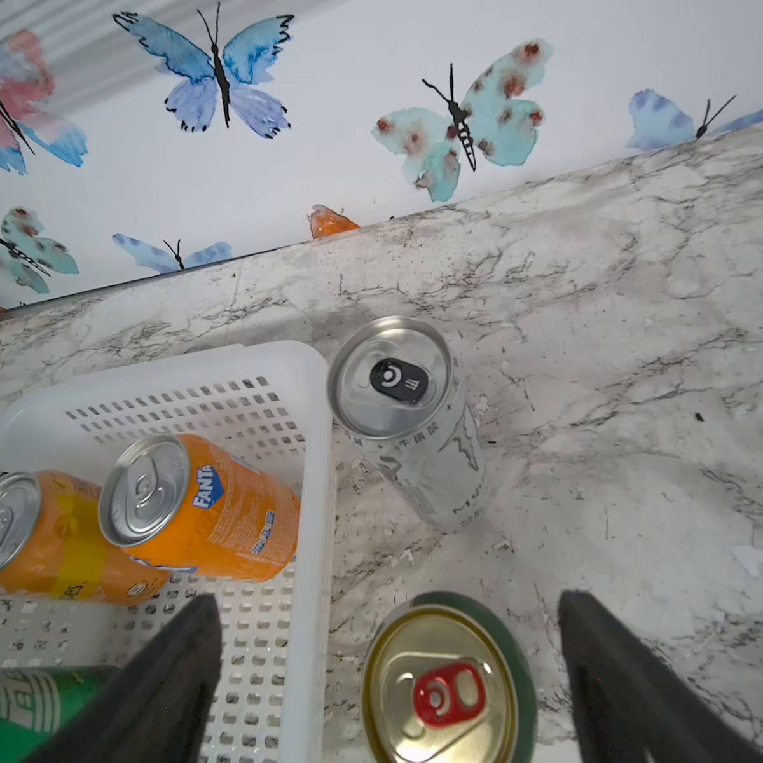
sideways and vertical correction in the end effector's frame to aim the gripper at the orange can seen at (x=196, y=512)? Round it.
Left 0.09 meters, down 0.06 meters
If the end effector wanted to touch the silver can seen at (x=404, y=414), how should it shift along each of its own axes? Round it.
Right 0.01 meters, up 0.00 meters, forward 0.08 meters
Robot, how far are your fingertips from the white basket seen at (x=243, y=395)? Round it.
0.21 meters
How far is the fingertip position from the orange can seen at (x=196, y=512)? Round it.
0.15 meters
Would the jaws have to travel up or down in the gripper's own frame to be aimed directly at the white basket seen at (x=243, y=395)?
Down
